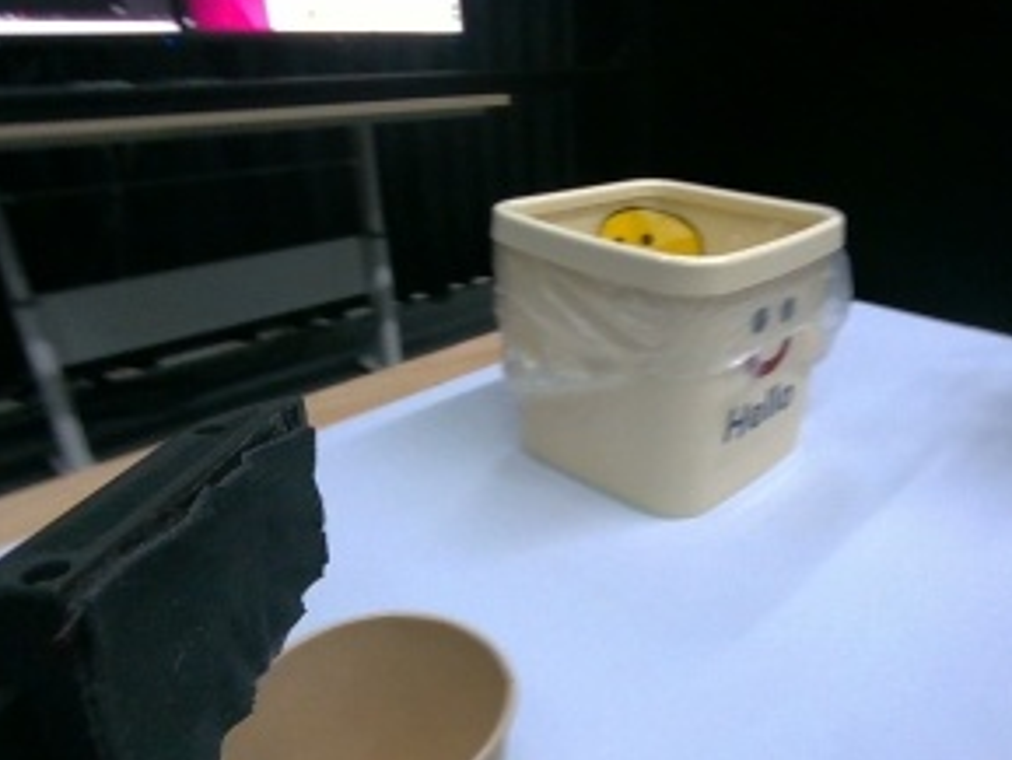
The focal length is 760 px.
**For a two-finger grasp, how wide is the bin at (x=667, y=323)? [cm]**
19.4 centimeters

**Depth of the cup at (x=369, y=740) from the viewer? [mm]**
237 millimeters

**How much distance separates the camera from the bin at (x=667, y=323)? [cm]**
36.6 centimeters

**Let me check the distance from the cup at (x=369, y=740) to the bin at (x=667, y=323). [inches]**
8.6 inches

